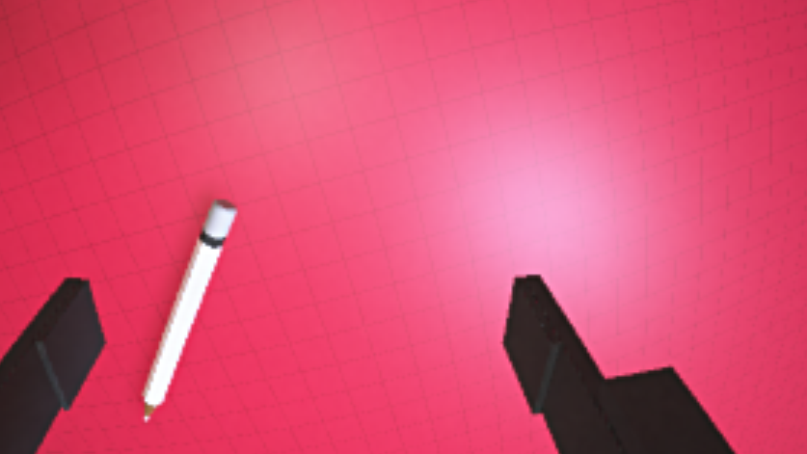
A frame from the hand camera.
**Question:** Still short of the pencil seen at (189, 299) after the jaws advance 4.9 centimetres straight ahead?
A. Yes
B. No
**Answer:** A

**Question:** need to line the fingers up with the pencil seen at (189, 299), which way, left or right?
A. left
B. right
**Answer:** A

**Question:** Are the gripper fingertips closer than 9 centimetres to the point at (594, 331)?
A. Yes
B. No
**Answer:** B

